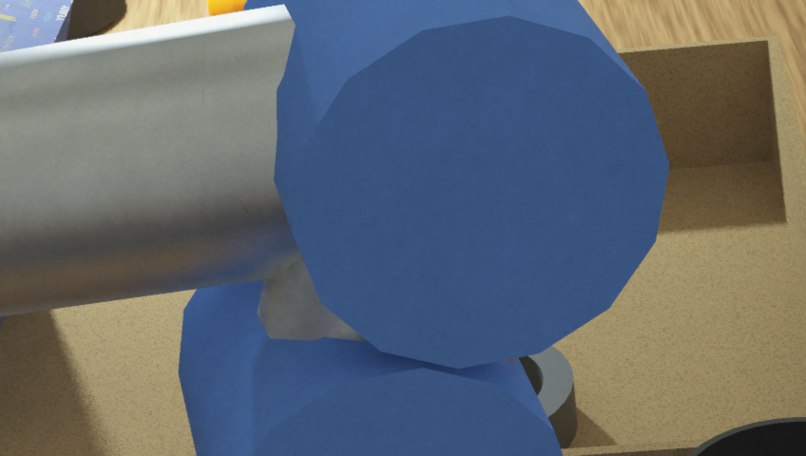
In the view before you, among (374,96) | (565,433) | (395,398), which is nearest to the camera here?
(374,96)

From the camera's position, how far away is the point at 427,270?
667 millimetres

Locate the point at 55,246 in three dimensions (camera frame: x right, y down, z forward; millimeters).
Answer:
(-104, 6, 707)

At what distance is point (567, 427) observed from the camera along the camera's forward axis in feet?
3.482

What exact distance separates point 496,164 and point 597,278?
0.049 meters

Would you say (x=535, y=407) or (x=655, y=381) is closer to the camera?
(x=535, y=407)

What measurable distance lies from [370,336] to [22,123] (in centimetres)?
12.5

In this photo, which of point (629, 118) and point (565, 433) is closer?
point (629, 118)

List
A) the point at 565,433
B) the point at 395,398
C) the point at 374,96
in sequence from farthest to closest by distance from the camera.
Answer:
1. the point at 565,433
2. the point at 395,398
3. the point at 374,96

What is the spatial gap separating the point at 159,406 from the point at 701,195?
1.066 feet

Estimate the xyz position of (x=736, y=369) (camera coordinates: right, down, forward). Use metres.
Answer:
(0.156, 0.066, 1.109)

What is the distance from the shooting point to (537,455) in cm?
70.1

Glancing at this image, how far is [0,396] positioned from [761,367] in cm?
37.0

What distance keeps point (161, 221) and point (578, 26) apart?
13.8 centimetres

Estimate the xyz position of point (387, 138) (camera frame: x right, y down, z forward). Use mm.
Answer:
(-4, -25, 647)

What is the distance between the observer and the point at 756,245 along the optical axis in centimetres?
121.4

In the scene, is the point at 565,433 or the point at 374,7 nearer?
the point at 374,7

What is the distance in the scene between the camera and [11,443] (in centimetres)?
112.3

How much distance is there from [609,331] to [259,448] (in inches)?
19.40

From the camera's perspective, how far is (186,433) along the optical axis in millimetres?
1113

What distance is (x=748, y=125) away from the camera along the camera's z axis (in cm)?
129.0

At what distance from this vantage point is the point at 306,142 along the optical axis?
644 mm

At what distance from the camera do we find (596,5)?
153.6 centimetres
